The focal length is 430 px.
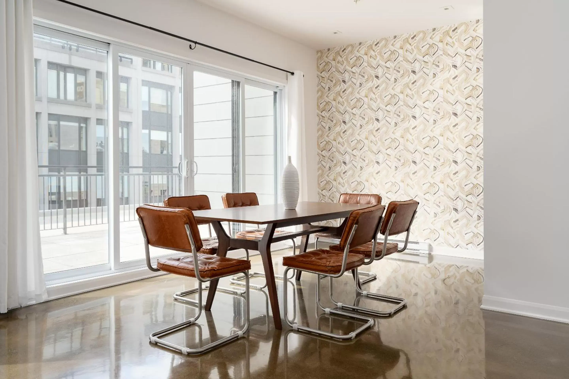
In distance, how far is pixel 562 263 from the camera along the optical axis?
120 inches

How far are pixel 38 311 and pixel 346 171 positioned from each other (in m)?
4.60

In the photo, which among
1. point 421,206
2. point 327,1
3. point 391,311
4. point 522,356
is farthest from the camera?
point 421,206

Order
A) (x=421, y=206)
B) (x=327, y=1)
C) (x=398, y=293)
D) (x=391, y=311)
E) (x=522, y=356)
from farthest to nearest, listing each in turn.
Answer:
(x=421, y=206)
(x=327, y=1)
(x=398, y=293)
(x=391, y=311)
(x=522, y=356)

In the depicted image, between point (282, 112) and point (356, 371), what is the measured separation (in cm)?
474

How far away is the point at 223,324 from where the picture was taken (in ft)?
9.71

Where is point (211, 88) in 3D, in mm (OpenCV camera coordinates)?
(-899, -1238, 5285)

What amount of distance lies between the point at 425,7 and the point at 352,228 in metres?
3.65

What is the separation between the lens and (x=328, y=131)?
689cm

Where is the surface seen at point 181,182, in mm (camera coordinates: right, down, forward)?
(-1176, -82, 4906)

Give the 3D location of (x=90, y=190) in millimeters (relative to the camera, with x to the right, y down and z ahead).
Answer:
(-1837, 8, 4078)

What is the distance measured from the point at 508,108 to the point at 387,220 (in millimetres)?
1269

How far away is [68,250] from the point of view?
3.95m

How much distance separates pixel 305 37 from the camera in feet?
20.4

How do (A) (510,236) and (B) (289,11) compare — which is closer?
(A) (510,236)

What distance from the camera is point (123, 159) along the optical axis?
434cm

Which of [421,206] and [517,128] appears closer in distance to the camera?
[517,128]

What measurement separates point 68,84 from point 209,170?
1853 millimetres

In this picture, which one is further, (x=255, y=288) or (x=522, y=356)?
(x=255, y=288)

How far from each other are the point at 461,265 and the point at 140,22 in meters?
4.38

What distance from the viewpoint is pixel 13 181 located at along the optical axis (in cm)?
331

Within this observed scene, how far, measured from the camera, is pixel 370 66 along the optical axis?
20.9 ft

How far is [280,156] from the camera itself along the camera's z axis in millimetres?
6488
